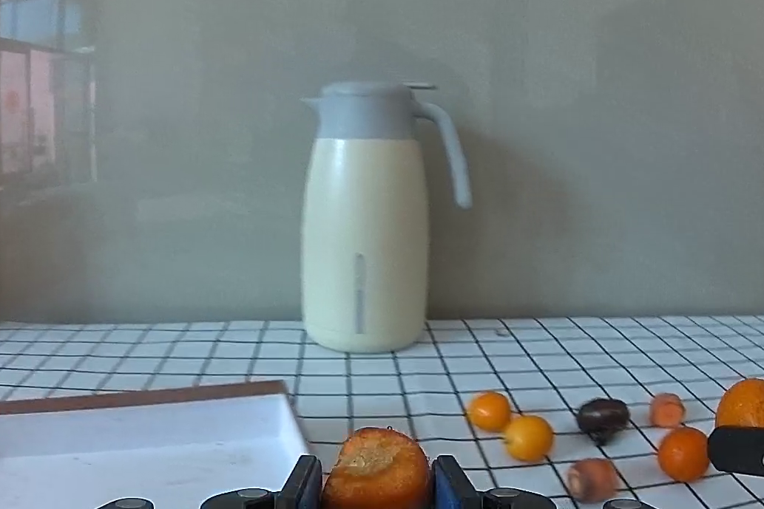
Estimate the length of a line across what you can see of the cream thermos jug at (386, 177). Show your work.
Actual size ≈ 26.6 cm
Endpoints: (384, 350), (388, 83)
Size in the image = √((388 - 384)² + (350 - 83)²) = 267 px
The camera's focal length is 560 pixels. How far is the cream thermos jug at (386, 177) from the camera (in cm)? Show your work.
Distance from the camera = focal length · actual size / size in the image = 560 · 26.6 / 267 = 55.8 cm
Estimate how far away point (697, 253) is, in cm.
68.7
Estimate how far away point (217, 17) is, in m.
0.558
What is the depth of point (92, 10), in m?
0.537
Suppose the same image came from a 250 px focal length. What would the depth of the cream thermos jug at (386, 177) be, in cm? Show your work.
Distance from the camera = focal length · actual size / size in the image = 250 · 26.6 / 267 = 24.9 cm
